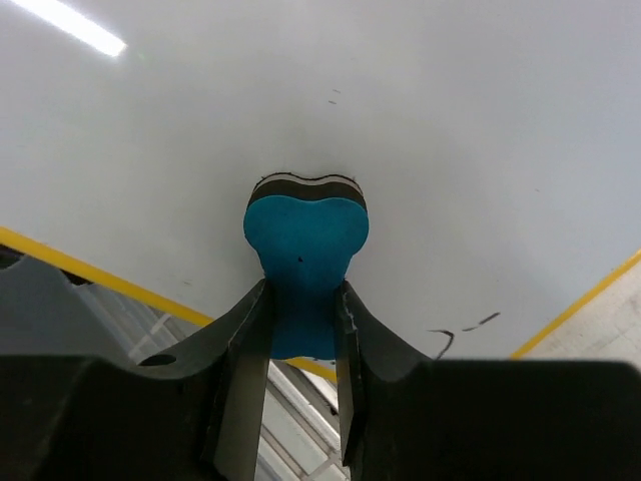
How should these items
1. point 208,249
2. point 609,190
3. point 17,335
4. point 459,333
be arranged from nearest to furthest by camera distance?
1. point 208,249
2. point 609,190
3. point 459,333
4. point 17,335

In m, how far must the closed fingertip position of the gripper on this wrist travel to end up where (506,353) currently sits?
0.139

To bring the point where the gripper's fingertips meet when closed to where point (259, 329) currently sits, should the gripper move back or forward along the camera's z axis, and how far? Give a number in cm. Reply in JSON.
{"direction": "back", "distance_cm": 4.0}

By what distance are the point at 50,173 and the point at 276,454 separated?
0.236m

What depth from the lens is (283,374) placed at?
267 millimetres

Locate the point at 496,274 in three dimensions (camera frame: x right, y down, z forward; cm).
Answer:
(9.4, 1.5, 21.0)

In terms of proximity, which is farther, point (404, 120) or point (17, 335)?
point (17, 335)

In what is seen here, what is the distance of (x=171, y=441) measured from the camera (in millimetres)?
55

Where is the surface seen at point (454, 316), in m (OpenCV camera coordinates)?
(0.075, 0.039, 0.221)

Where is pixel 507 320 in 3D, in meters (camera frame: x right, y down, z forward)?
(0.104, 0.041, 0.218)

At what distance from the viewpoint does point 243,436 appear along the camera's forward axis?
89mm

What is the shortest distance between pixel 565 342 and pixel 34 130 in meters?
0.254

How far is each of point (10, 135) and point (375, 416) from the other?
133 mm

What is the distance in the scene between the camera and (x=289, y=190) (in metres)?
0.117

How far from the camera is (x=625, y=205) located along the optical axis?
0.630 feet

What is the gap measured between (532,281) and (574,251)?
26 millimetres

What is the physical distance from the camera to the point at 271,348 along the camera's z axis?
5.45 inches

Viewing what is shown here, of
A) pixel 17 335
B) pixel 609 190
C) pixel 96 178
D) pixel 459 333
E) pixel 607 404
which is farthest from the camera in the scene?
pixel 17 335

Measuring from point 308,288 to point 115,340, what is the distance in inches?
9.35

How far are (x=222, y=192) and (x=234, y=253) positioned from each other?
0.026 meters

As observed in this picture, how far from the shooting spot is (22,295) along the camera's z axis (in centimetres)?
32.2

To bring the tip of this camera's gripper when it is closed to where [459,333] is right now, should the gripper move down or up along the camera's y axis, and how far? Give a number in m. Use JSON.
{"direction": "down", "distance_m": 0.033}

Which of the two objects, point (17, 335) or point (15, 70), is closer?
point (15, 70)

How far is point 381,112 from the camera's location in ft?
0.469

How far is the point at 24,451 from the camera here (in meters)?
0.029

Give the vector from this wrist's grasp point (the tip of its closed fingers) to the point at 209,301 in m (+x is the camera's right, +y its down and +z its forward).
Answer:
(-0.041, 0.007, 0.017)

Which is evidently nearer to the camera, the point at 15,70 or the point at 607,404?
the point at 607,404
